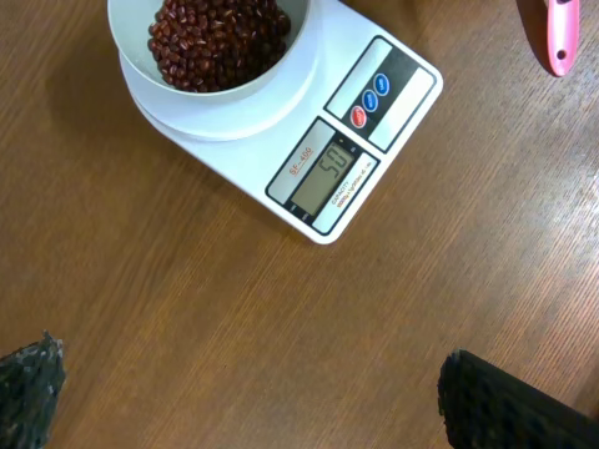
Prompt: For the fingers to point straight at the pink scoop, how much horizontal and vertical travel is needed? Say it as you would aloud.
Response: Right: nine inches, up: three inches.

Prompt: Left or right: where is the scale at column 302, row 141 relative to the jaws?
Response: Right.

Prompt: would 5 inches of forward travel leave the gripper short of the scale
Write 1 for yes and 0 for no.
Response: 1

